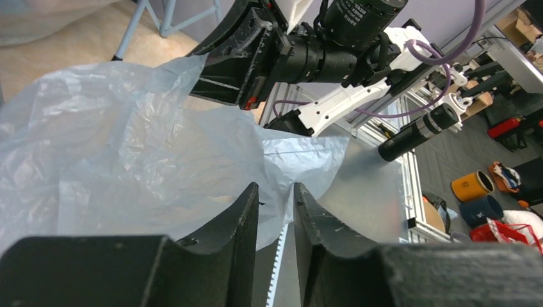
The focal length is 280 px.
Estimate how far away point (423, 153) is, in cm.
273.4
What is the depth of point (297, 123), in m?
0.53
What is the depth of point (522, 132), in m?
4.18
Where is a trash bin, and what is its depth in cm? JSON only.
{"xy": [483, 208], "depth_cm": 243.0}
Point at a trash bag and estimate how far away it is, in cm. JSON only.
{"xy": [32, 18], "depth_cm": 43.1}
